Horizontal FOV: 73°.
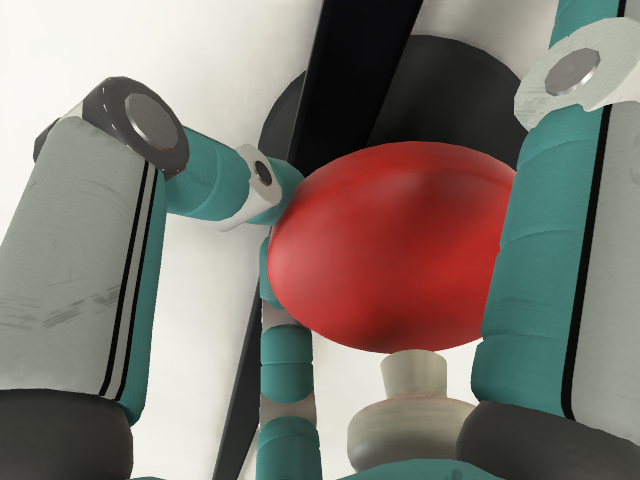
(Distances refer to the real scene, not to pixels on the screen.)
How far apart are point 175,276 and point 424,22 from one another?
156 mm

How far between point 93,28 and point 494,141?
0.419 feet

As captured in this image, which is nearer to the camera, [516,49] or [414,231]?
[414,231]

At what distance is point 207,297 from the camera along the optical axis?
223mm

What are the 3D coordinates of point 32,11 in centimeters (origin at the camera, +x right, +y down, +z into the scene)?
(-8.3, -6.6, 12.5)

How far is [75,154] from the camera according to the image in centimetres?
5.9

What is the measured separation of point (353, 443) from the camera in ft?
0.291

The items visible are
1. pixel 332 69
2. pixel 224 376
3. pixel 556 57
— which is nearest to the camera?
pixel 556 57

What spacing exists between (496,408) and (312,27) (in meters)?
0.113

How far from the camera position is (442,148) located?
3.98 inches

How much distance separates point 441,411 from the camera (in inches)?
3.26

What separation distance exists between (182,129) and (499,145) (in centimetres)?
10.6

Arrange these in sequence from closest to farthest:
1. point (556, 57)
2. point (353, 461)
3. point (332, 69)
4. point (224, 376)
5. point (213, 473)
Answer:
point (556, 57) < point (353, 461) < point (332, 69) < point (224, 376) < point (213, 473)

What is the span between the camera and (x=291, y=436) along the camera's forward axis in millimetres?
128

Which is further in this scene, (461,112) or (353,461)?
(461,112)

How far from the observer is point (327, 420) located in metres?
0.333

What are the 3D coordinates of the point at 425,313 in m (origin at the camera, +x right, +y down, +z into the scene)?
(0.031, 0.022, 0.128)

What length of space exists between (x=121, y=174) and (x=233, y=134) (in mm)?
95

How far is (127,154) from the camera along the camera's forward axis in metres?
0.063

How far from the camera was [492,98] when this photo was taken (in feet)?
0.430

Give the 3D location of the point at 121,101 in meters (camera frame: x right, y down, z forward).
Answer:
(-0.031, -0.021, 0.067)
